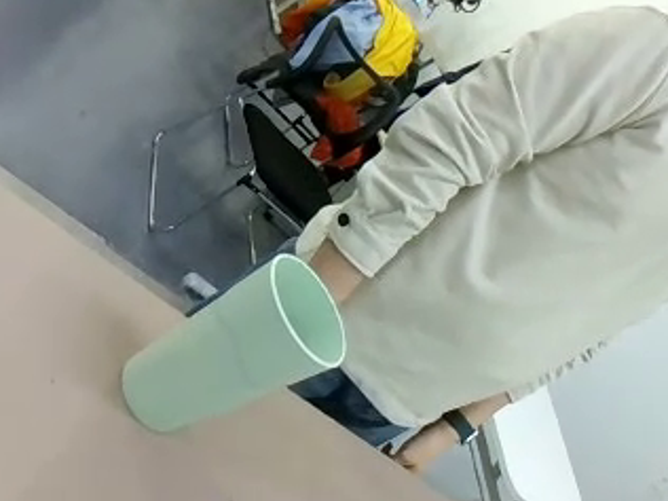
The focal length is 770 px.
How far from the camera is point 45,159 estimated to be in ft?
6.854

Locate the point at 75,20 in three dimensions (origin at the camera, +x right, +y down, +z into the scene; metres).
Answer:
(-0.926, -0.859, 2.609)

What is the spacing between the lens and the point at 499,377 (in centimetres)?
97.8

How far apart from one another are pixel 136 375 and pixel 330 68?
86.66 inches

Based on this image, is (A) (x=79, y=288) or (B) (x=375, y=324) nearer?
(A) (x=79, y=288)

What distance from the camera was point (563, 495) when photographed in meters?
1.647

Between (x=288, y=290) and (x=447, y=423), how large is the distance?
0.596 m

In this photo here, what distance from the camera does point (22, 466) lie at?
0.442 metres

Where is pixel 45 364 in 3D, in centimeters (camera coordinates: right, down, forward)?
(-20.1, 7.7, 50.3)

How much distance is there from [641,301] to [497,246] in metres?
0.217

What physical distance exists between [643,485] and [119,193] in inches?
109.02

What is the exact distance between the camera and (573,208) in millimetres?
841

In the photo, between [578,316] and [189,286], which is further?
[189,286]

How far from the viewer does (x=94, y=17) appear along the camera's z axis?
2732mm

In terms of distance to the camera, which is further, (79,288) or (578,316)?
(578,316)

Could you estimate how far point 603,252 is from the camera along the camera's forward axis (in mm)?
857

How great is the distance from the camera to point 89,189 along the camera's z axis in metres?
2.204

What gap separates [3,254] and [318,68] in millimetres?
2198

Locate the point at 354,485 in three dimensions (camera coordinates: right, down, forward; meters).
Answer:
(0.024, 0.255, 0.810)

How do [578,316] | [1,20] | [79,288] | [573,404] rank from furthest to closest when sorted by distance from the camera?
[573,404], [1,20], [578,316], [79,288]

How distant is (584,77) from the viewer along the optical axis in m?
0.783

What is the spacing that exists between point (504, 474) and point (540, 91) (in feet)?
2.803

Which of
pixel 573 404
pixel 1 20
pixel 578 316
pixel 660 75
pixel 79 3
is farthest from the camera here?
pixel 573 404
